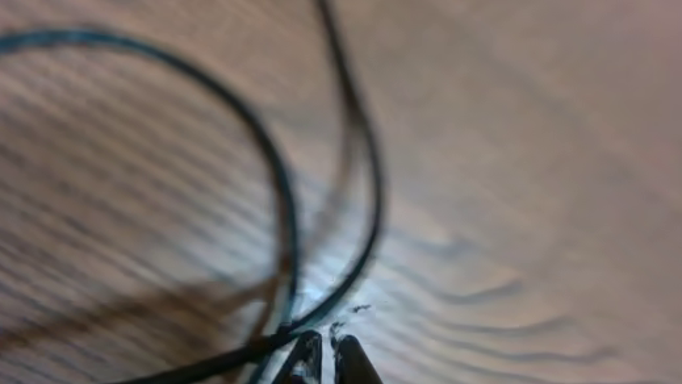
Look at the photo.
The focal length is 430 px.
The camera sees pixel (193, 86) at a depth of 15 centimeters.
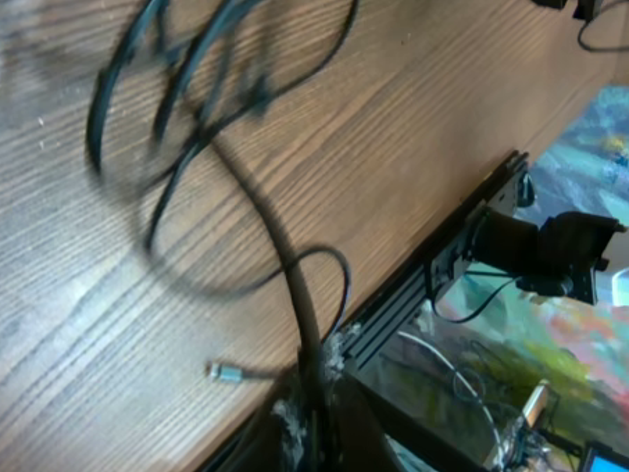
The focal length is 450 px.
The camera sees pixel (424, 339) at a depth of 169 centimeters.
